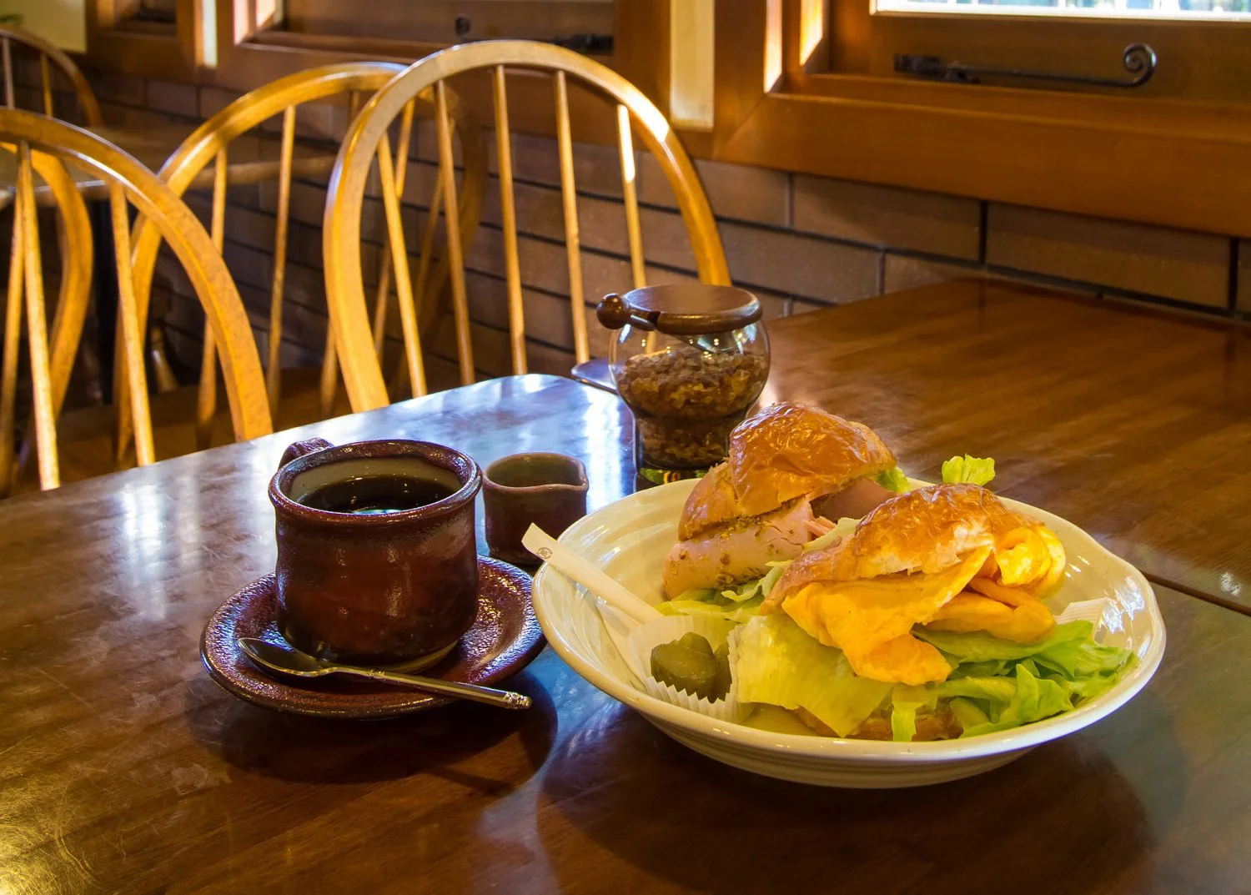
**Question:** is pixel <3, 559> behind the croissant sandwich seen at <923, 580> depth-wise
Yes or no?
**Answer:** yes

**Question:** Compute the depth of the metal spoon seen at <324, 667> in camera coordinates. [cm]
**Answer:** around 81.1 cm

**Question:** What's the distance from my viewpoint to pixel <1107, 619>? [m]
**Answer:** around 0.821 m

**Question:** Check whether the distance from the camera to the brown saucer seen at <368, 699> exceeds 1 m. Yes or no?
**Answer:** no

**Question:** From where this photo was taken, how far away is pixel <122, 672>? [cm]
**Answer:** around 87.2 cm

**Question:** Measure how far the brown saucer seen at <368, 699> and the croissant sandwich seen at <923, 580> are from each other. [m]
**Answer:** around 0.225 m

